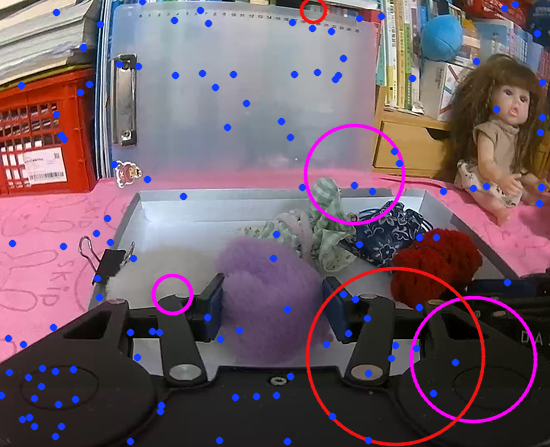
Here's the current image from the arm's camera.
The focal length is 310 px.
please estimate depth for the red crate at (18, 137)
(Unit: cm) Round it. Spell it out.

Twenty-seven centimetres

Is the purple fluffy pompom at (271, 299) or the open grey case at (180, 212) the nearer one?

The purple fluffy pompom

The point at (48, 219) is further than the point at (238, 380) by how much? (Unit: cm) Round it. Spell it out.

Twenty-one centimetres

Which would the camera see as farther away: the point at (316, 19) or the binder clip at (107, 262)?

The point at (316, 19)

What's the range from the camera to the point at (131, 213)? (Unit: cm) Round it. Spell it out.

Twenty-four centimetres

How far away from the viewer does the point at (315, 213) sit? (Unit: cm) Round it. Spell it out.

Twenty-four centimetres

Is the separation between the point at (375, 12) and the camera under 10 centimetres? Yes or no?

No

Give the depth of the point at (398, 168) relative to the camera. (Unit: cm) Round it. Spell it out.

Forty-four centimetres

